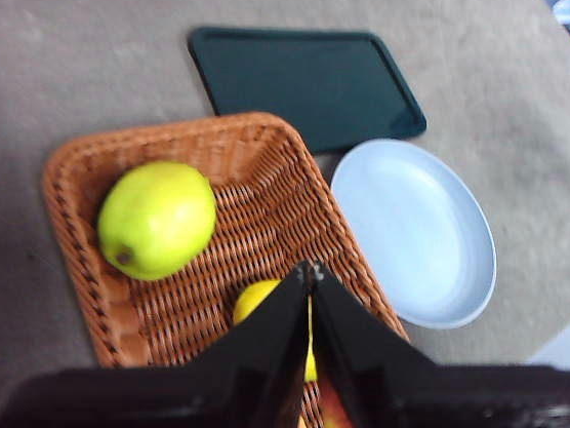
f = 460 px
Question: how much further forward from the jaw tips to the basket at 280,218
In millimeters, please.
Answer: Close to 253 millimeters.

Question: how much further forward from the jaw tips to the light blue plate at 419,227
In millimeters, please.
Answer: Close to 340 millimeters.

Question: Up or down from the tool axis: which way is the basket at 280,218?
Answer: In the gripper's frame, pointing straight at the basket at 280,218 requires the gripper to move down.

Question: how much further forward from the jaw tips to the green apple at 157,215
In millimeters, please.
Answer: Close to 148 millimeters.

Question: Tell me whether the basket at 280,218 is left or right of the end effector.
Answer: The basket at 280,218? left.

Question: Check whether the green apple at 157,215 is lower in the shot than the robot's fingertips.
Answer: No.

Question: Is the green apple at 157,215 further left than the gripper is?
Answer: yes

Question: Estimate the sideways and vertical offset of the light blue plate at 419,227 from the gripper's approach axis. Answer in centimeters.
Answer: Move the gripper 11.8 centimeters to the right and 15.0 centimeters down.

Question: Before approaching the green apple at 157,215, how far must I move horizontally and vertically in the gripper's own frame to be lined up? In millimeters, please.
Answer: To line the gripper up with the green apple at 157,215 in its own frame, it should move 94 millimeters to the left and 48 millimeters down.

